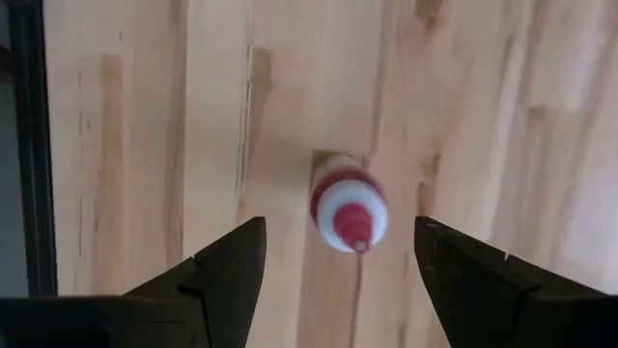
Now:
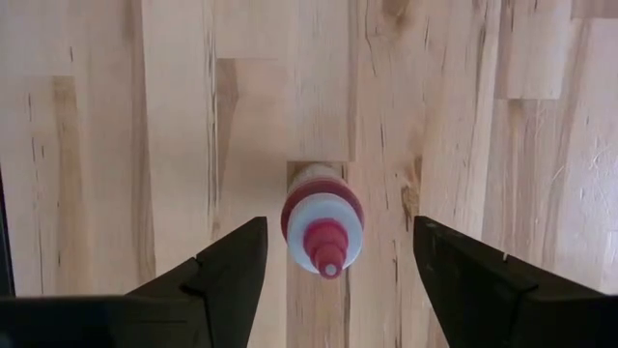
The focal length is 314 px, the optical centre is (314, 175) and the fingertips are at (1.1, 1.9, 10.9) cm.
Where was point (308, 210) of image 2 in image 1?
[338, 194]
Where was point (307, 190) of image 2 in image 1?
[336, 177]
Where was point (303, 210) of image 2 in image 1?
[334, 193]
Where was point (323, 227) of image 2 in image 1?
[352, 209]
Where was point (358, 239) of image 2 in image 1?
[383, 222]
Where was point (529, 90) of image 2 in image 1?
[551, 99]
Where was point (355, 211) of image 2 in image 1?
[380, 198]
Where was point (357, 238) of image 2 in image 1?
[382, 221]
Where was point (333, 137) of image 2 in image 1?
[358, 131]
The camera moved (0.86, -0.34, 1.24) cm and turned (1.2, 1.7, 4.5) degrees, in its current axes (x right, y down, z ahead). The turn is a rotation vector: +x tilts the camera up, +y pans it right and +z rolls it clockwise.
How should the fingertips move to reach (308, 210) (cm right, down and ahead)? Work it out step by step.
In image 1: (338, 194)
Lens distortion: small
Corrected for the turn = (338, 194) rotated by (-1.2, -1.7, -4.5) degrees = (330, 199)
Disparity in x = 330 - 308 = 22 px
Pixels from centre = 330 - 314 = 16 px
Depth = (focal length × move right - pixels from centre × move ahead) / disparity = (314 × 0.86 - 16 × 1.24) / 22 = (270.04 - 19.84) / 22 = 250.2 / 22 = 11.4 cm
Right of the camera = (x - centre x) × depth / focal length = (308 - 314) × 11.4 / 314 = -0.2 cm
Down from the camera = (y - centre y) × depth / focal length = (210 - 175) × 11.4 / 314 = 1.3 cm
From the fingertips = (right, down, depth) - fingertips = (-0.2, 1.3, 11.4) - (1.1, 1.9, 10.9) = (-1.3, -0.6, 0.5) cm
Is that point where the fingertips would close? maybe
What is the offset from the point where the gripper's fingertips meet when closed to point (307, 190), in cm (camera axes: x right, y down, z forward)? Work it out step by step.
In image 1: (336, 177)
Lens distortion: small
Corrected for the turn = (336, 177) rotated by (-1.2, -1.7, -4.5) degrees = (327, 182)
Disparity in x = 327 - 307 = 20 px
Pixels from centre = 327 - 314 = 13 px
Depth = (focal length × move right - pixels from centre × move ahead) / disparity = (314 × 0.86 - 13 × 1.24) / 20 = (270.04 - 16.12) / 20 = 253.92 / 20 = 12.7 cm
Right of the camera = (x - centre x) × depth / focal length = (307 - 314) × 12.7 / 314 = -0.3 cm
Down from the camera = (y - centre y) × depth / focal length = (190 - 175) × 12.7 / 314 = 0.6 cm
From the fingertips = (right, down, depth) - fingertips = (-0.3, 0.6, 12.7) - (1.1, 1.9, 10.9) = (-1.4, -1.3, 1.8) cm
Is that point where the fingertips would close? no
